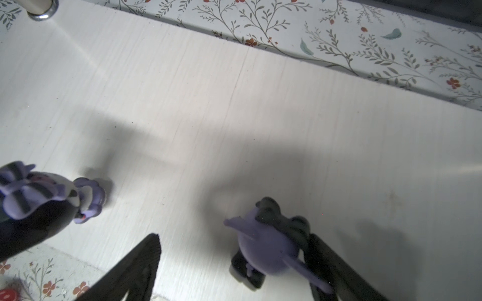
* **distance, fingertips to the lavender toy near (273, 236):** 1.0 inches
